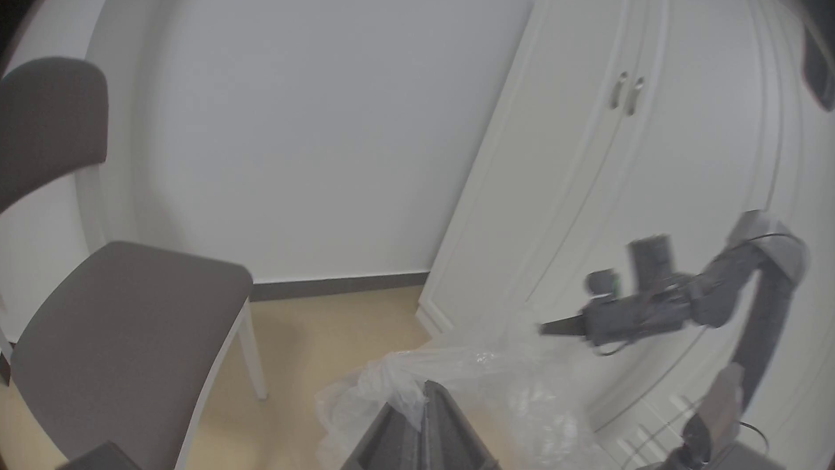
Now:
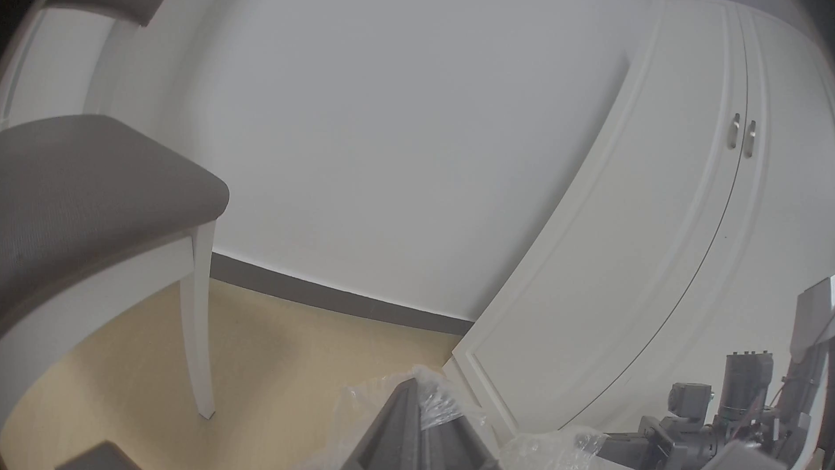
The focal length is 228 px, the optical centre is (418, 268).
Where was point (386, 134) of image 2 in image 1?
[318, 156]
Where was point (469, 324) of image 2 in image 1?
[426, 274]
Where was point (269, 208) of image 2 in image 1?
[249, 240]
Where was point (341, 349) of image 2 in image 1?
[335, 322]
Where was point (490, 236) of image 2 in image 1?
[427, 203]
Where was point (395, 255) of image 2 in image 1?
[354, 241]
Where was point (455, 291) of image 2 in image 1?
[410, 252]
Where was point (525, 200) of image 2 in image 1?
[450, 166]
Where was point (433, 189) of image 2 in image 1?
[367, 184]
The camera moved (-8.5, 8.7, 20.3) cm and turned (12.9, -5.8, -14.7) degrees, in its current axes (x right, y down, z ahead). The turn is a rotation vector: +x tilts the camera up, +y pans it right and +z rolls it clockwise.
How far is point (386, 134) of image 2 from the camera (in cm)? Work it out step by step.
Match in image 1: (318, 156)
Lens distortion: too large to triangulate
Depth by eye ≈ 54.1 cm
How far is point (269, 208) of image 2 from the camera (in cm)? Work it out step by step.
Match in image 1: (249, 240)
Lens distortion: too large to triangulate
Depth by eye ≈ 53.2 cm
